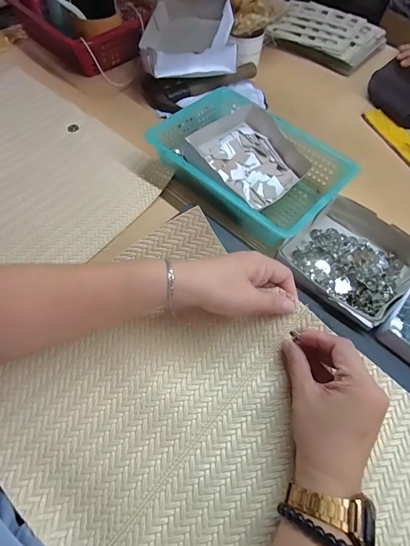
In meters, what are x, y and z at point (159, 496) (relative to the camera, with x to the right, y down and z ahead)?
(-0.038, 0.187, 0.282)

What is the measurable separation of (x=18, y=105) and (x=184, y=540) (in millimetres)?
634

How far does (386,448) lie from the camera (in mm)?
313

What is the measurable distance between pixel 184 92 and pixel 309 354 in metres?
0.474

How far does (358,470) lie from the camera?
0.263 meters

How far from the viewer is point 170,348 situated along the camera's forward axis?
0.349 meters

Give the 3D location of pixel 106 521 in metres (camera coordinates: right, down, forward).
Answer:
(-0.080, 0.201, 0.272)

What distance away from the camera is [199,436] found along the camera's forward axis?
30.7cm

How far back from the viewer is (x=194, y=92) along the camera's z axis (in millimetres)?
582

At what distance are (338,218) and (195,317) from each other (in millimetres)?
256

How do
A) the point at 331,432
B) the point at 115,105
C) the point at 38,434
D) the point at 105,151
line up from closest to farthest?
the point at 331,432
the point at 38,434
the point at 105,151
the point at 115,105

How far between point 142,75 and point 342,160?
15.09 inches

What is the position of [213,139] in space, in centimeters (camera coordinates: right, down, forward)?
(1.2, -19.5, 49.8)

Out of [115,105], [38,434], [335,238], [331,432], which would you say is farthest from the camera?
[115,105]

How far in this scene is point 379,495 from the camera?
292 millimetres

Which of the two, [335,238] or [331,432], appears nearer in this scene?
[331,432]

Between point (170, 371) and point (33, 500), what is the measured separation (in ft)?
0.498

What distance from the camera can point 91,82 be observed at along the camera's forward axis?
600mm

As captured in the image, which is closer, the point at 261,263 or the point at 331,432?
the point at 331,432

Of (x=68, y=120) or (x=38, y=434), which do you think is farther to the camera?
(x=68, y=120)

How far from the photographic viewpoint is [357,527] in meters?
0.236

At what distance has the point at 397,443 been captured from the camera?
316 mm

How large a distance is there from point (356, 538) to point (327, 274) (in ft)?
0.883
